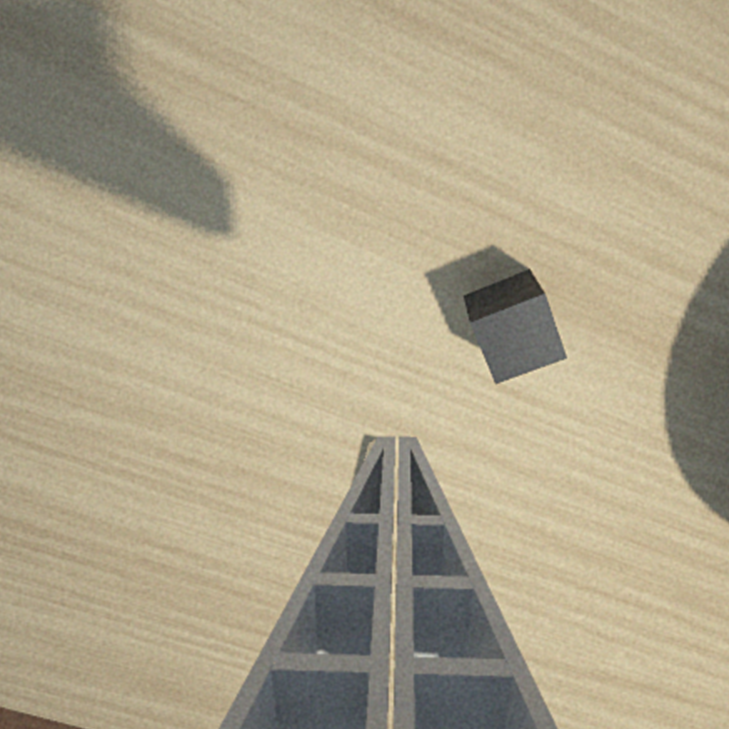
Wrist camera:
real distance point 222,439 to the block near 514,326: 5.0 inches
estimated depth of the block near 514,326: 6.9 inches
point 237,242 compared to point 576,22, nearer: point 576,22
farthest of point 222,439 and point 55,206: point 222,439
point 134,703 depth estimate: 12.6 inches
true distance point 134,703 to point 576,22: 15.0 inches
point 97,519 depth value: 10.2 inches
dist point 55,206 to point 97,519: 5.5 inches
